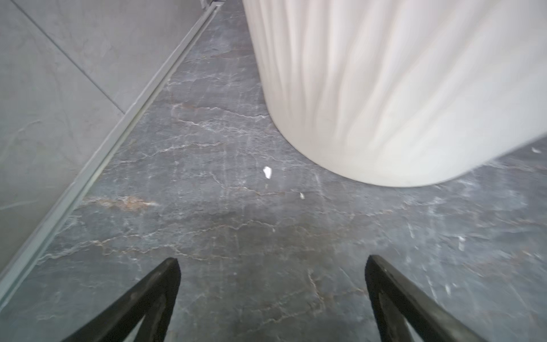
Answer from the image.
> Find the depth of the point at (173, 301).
around 0.098 m
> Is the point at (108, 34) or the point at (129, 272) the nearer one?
the point at (129, 272)
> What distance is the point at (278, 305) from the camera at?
around 0.118 m
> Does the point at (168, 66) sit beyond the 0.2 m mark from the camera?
yes
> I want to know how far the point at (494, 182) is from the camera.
around 0.143 m
